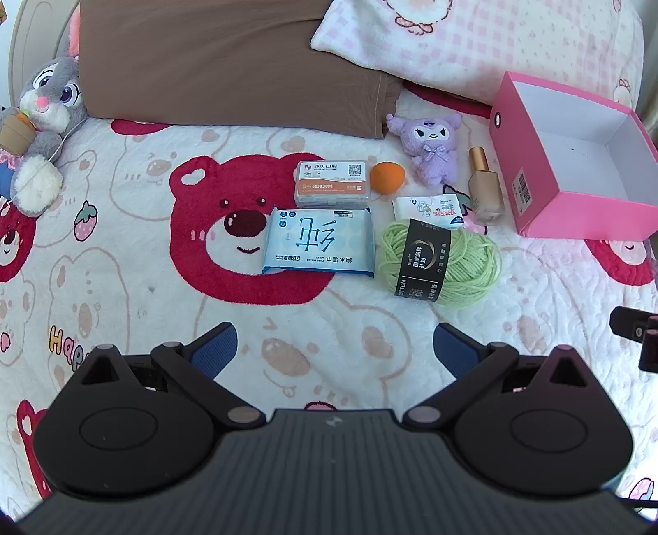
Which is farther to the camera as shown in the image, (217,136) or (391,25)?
(217,136)

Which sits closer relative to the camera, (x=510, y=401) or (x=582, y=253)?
(x=510, y=401)

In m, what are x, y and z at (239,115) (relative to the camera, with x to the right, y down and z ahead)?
(-0.137, -0.206, 0.413)

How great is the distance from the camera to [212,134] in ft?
1.414

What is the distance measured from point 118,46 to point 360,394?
640 mm

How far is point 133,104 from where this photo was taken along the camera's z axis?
1.402ft

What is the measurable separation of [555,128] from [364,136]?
13.27 inches

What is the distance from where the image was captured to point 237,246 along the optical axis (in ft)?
1.176

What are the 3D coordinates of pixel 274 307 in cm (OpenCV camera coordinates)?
(-6.1, 5.8, 32.4)

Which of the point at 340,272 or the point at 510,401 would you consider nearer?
the point at 510,401

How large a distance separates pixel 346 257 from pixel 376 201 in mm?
90

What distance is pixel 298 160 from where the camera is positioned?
0.402 metres

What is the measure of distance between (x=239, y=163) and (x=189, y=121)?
0.144 m

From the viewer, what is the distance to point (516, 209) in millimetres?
339

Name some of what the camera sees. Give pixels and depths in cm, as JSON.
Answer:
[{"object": "floss-pick box", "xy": [332, 183], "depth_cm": 35.5}, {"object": "orange makeup sponge", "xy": [387, 176], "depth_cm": 35.6}]

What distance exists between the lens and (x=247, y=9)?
12.84 inches

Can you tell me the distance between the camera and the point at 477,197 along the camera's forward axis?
0.349m

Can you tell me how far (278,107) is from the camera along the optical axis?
0.396 m
